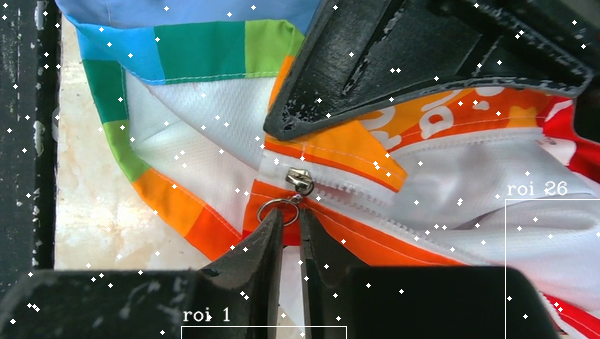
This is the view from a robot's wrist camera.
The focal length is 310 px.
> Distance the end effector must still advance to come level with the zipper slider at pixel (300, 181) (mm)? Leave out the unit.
8
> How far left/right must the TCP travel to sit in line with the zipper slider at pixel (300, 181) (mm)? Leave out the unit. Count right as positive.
4
